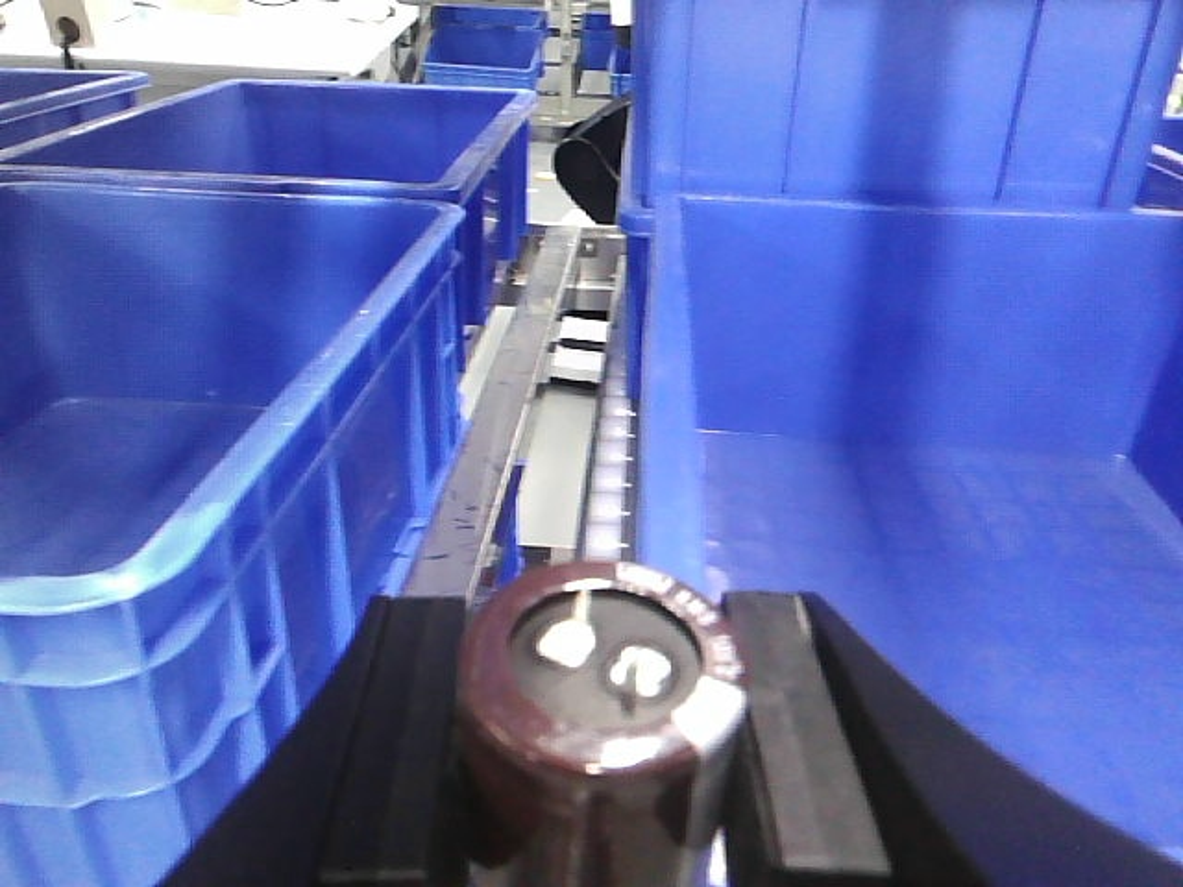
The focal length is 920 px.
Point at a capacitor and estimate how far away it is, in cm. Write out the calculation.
Location: (601, 710)
Edges: (459, 724), (738, 724)
Size in the image = 738 - 459 = 279 px
Real size ≈ 2.6 cm
Distance from the camera = focal length · real size / size in the image = 920 · 2.6 / 279 = 8.6 cm
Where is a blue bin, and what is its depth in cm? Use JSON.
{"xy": [231, 416], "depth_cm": 65.0}
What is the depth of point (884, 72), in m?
0.550
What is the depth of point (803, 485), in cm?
57.6
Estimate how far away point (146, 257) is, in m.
0.615
